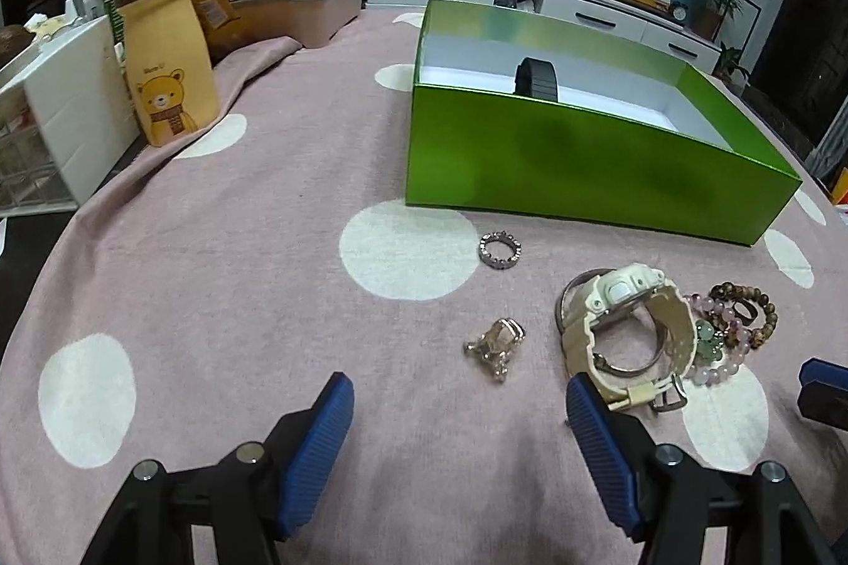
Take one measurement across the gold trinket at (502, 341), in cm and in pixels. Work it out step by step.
Real span ≈ 2.2 cm
Endpoints: (482, 364), (519, 324)
Span in pixels = sqrt((519 - 482)^2 + (364 - 324)^2) = 54 px
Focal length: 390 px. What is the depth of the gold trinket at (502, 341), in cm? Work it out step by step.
Distance from the camera = focal length * real span / span in pixels = 390 * 2.2 / 54 = 15.9 cm
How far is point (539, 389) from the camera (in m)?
0.16
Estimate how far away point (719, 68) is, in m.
1.87
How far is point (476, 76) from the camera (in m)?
0.33
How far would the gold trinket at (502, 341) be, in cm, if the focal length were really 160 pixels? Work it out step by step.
Distance from the camera = focal length * real span / span in pixels = 160 * 2.2 / 54 = 6.5 cm
